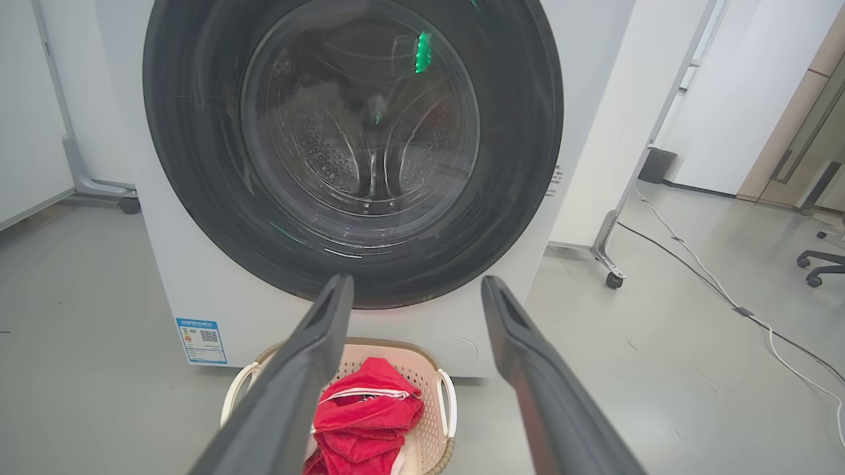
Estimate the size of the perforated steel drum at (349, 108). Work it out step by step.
True size: about 29.6 cm
Endpoints: (272, 27), (446, 209)
Apparent size = sqrt((446 - 272)^2 + (209 - 27)^2) = 252 px
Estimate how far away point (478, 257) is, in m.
0.444
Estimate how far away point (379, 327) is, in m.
0.546
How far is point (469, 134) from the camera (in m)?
0.410
